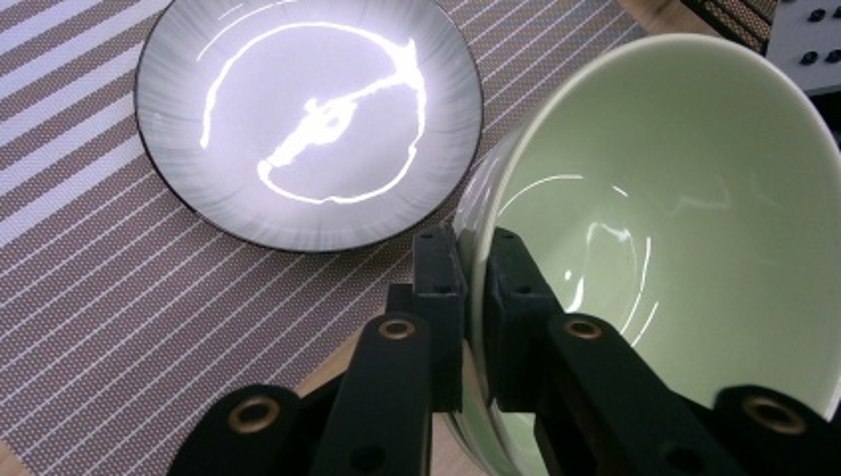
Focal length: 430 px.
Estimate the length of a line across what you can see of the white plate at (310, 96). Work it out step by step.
Real size ≈ 17.4 cm
Edge pixels: (139, 125), (479, 125)
Size in the image = 479 - 139 = 340 px
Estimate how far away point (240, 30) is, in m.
0.248
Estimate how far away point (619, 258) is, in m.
0.188
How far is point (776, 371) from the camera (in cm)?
15.0
